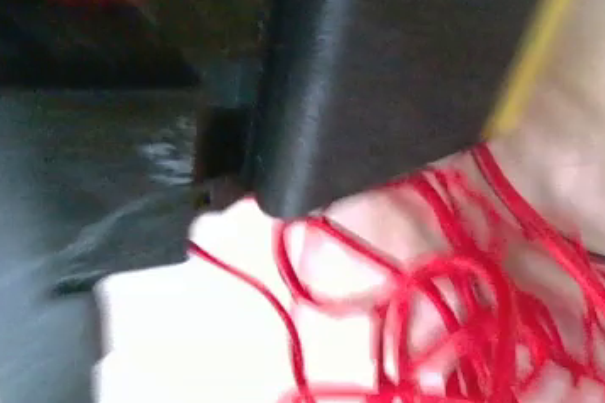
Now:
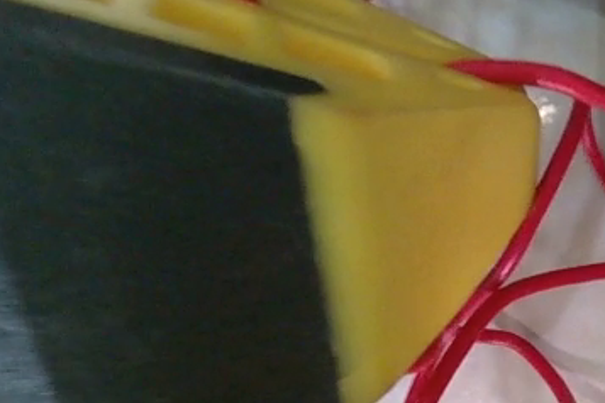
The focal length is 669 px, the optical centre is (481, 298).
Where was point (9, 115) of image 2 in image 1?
out of view
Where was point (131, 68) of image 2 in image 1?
out of view
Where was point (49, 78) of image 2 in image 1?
out of view
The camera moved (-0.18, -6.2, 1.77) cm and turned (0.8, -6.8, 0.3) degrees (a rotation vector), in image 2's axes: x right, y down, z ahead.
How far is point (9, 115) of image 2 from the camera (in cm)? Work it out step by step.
In image 1: out of view, so can't triangulate
Estimated depth ≈ 4.5 cm
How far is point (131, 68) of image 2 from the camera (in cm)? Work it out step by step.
In image 1: out of view, so can't triangulate
Estimated depth ≈ 4.6 cm
